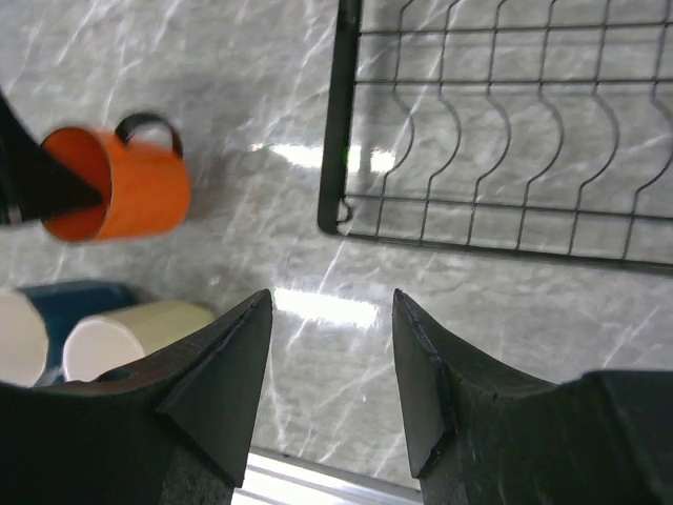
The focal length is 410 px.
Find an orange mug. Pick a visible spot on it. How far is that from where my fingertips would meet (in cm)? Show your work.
Where the fingertips would meet: pixel (329, 301), depth ~ 14.9 cm
Orange mug: pixel (141, 178), depth ~ 30.5 cm
Forward = object depth - fingertip depth = 30.5 - 14.9 = 15.6 cm
Right of the fingertips ~ -14.6 cm
Down from the fingertips ~ -7.2 cm
Distance = sqrt(forward**2 + right**2 + down**2) = sqrt(15.6**2 + (-14.6)**2 + (-7.2)**2) = 22.5 cm
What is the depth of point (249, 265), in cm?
39.4
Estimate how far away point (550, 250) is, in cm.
32.1
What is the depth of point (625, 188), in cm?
30.3
